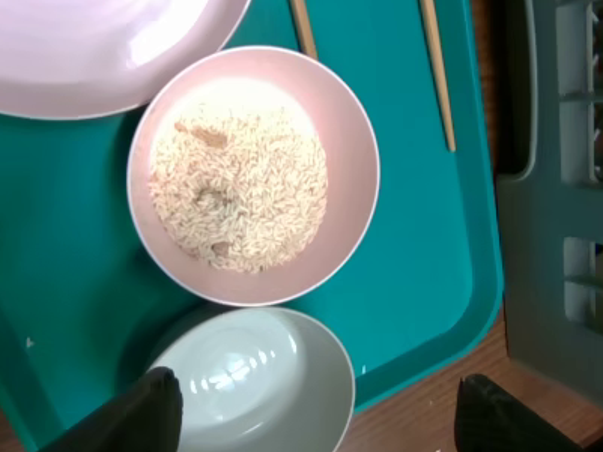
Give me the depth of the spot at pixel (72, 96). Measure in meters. I'd estimate 0.223m.
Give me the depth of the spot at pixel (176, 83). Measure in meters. I'd estimate 0.209m.
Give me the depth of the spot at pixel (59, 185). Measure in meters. I'd estimate 0.239m.
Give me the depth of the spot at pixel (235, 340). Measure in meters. I'd estimate 0.285m.
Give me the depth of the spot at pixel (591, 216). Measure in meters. I'd estimate 0.280m.
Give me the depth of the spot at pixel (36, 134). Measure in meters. I'd estimate 0.231m.
